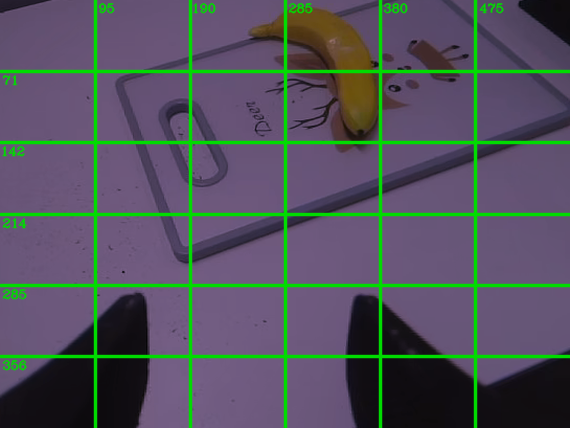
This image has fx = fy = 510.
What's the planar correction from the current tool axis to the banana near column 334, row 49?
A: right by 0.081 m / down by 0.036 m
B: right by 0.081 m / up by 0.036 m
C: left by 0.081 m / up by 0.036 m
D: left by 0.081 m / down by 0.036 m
B
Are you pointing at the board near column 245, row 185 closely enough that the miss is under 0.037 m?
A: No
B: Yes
A
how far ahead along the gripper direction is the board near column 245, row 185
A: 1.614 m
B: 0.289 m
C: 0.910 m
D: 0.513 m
B
